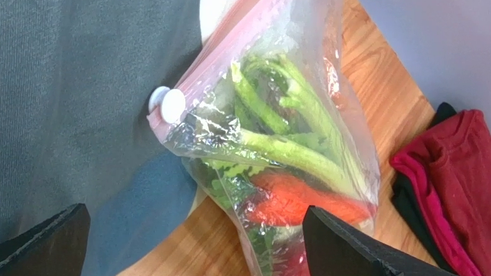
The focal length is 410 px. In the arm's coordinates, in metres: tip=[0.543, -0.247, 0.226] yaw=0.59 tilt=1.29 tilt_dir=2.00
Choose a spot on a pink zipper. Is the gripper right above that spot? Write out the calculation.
Pink zipper: pixel (246, 22)
Going straight down, the gripper lands at: (113, 251)
Gap right in the picture: about 0.034 m
Gap up in the picture: about 0.111 m
Picture right, in the arm's axes = (cos(yaw), sin(yaw)) = (cos(0.59), sin(0.59)) = (0.831, 0.556)
Picture up, in the arm's axes = (-sin(yaw), cos(yaw)) = (-0.556, 0.831)
Move = gap right * picture right + gap up * picture up = 0.034 * (0.831, 0.556) + 0.111 * (-0.556, 0.831) = (-0.033, 0.111) m
Goal = tip + move = (0.543, -0.247) + (-0.033, 0.111) = (0.510, -0.136) m
Length of the move = sqrt((-0.033)^2 + 0.111^2) = 0.116 m
Lined up (within 0.02 m)? 0.116 >= 0.02, so no
